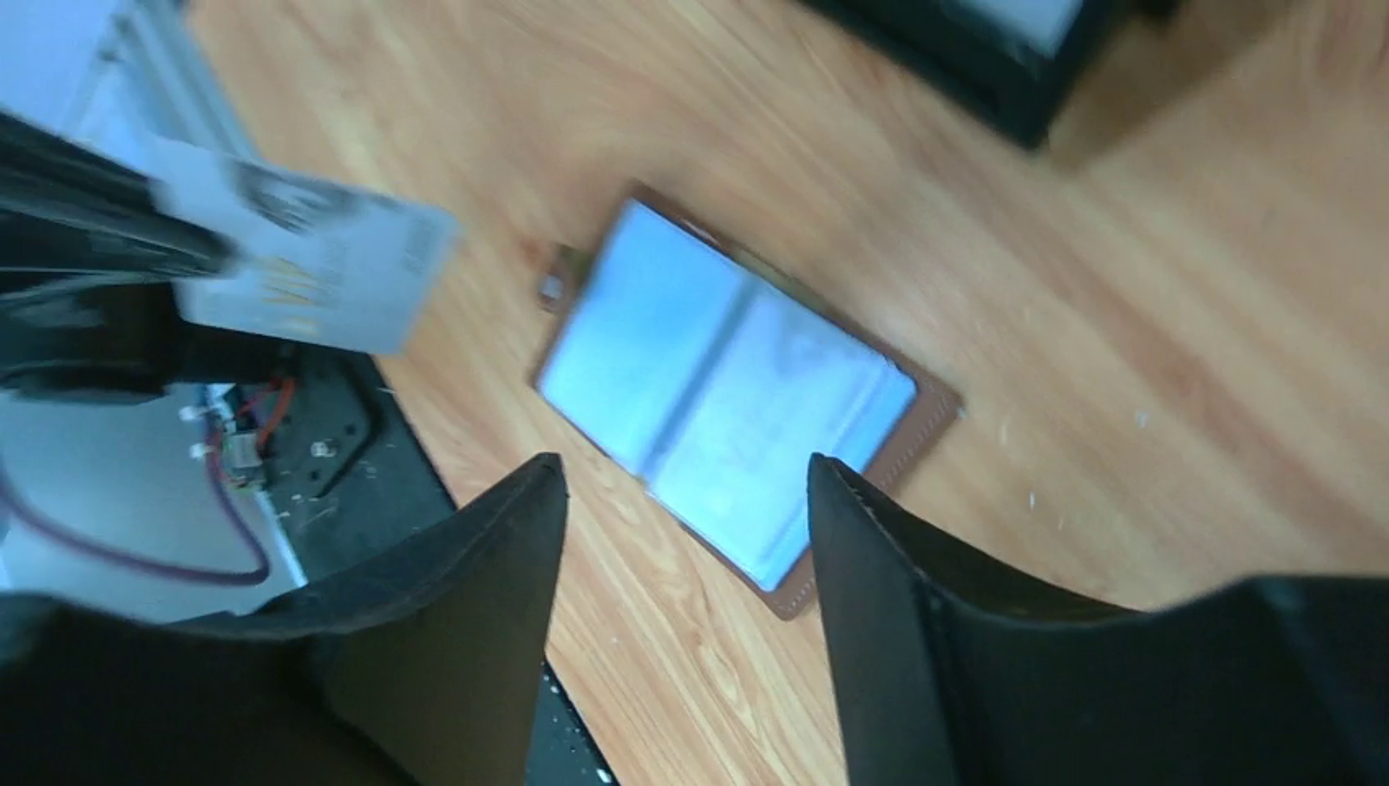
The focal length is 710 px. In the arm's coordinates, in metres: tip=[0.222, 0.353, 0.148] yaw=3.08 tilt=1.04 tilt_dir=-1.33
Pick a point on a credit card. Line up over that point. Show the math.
Credit card: at (313, 246)
Spot straight below the gripper: (828, 464)
Error right in the picture ≈ -0.072 m
Error up in the picture ≈ 0.051 m
Picture right, in the arm's axes = (cos(yaw), sin(yaw)) = (cos(3.08), sin(3.08)) = (-0.998, 0.062)
Picture up, in the arm's axes = (-sin(yaw), cos(yaw)) = (-0.062, -0.998)
Move = error right × picture right + error up × picture up = -0.072 × (-0.998, 0.062) + 0.051 × (-0.062, -0.998) = (0.069, -0.055) m
Target = tip + move = (0.222, 0.353) + (0.069, -0.055) = (0.291, 0.298) m
Length of the move = √(0.069² + (-0.055)²) = 0.088 m
Lined up to begin with (within 0.02 m)? 0.088 ≥ 0.02, so no
